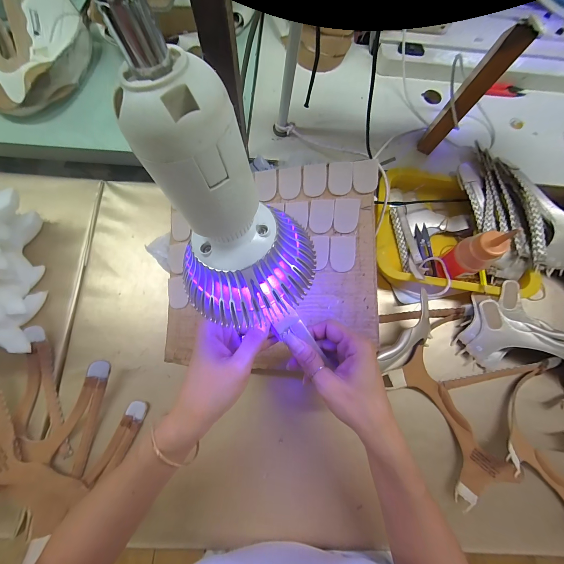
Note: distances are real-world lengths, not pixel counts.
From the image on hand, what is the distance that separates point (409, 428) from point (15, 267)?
615 mm

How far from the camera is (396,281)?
0.42 meters

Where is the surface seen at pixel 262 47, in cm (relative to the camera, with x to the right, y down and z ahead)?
(-3.6, -44.8, 49.6)

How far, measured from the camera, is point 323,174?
0.37 m

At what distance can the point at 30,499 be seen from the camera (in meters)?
0.33

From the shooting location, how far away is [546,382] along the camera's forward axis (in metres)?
0.40

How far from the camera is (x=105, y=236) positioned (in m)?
0.43

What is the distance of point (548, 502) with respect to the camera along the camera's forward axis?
13.91 inches

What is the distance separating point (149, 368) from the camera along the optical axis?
1.274 feet

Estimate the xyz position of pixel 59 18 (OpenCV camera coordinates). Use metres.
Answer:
(-0.361, -0.427, 0.421)

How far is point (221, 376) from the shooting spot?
220 mm

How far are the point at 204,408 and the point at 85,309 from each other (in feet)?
1.01

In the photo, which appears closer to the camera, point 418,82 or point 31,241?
point 31,241

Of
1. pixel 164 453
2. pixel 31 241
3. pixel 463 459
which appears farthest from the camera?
pixel 31 241

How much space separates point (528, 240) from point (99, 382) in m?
0.65

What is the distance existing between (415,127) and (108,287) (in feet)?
1.91

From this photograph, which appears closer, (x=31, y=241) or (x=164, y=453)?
(x=164, y=453)

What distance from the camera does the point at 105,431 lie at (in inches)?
14.52

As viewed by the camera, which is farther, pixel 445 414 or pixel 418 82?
pixel 418 82

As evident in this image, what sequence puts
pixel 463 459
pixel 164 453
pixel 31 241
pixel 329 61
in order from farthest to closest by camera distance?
pixel 329 61
pixel 31 241
pixel 463 459
pixel 164 453

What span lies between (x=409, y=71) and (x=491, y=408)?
0.60m

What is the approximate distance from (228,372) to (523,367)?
0.44 meters

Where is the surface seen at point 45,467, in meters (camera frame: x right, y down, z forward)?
(-0.308, 0.241, 0.339)
